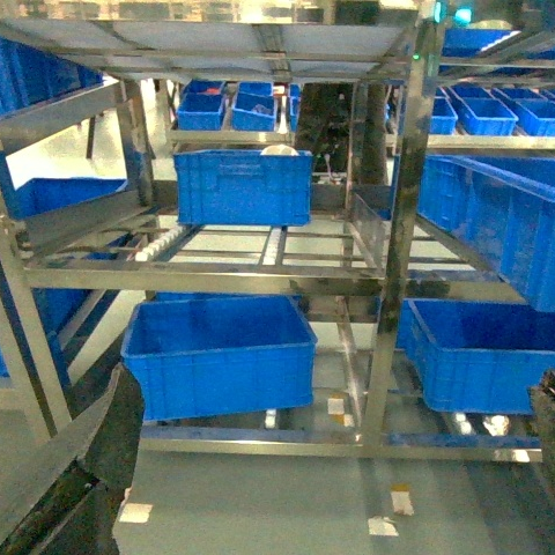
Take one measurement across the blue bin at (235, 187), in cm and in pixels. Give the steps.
True size ≈ 29.7 cm
Edge pixels: (178, 187), (310, 187)
Size in pixels = 310 − 178 = 132 px
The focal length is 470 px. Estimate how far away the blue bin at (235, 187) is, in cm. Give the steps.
Distance = focal length × true size ÷ size in pixels = 470 × 29.7 ÷ 132 = 105.8 cm
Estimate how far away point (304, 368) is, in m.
1.05
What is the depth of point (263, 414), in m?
1.35
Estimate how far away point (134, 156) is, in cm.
136.9
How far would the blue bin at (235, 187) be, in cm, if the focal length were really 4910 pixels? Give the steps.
Distance = focal length × true size ÷ size in pixels = 4910 × 29.7 ÷ 132 = 1104.8 cm
